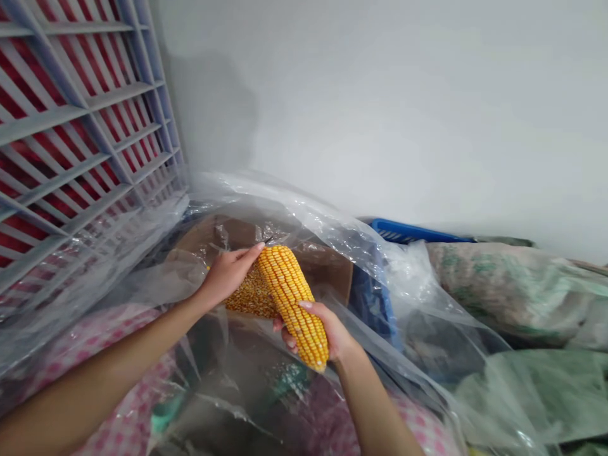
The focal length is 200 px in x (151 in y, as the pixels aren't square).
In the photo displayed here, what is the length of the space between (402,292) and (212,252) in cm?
42.9

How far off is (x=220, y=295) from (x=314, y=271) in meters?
0.584

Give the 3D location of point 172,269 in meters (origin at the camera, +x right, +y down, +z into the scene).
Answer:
(-0.247, 0.104, 0.350)

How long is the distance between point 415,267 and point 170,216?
0.534 m

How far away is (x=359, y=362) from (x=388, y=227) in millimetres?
467

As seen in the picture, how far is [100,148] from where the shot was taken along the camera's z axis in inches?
7.86

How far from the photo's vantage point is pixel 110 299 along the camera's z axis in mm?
244

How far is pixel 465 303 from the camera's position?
48.2 centimetres

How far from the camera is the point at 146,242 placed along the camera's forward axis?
0.250m

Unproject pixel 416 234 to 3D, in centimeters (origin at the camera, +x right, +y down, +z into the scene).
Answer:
(34.6, 2.7, 65.7)

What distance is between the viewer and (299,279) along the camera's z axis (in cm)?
27.4

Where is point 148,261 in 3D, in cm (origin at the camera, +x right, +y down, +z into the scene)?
(-34.6, 9.8, 40.9)

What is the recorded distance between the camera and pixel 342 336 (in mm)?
267

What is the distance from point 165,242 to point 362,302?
18.91 inches

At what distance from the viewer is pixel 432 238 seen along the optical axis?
64.6 cm

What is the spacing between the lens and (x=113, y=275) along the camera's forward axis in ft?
0.687

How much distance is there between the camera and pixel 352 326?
370 millimetres
